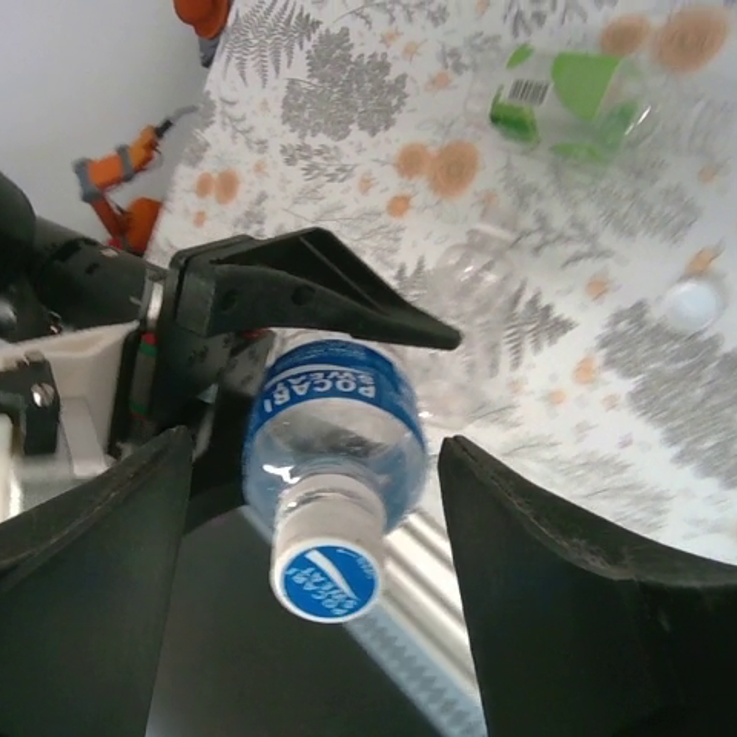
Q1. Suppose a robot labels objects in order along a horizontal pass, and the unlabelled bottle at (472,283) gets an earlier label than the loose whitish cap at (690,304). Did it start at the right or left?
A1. Left

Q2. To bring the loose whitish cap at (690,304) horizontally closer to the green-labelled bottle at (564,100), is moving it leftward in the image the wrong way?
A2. No

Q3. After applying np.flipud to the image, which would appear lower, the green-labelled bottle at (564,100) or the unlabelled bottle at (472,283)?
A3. The green-labelled bottle

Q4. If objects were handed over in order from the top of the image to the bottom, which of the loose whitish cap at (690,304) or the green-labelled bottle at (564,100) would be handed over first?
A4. The green-labelled bottle

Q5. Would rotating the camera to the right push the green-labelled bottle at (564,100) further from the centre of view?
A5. No

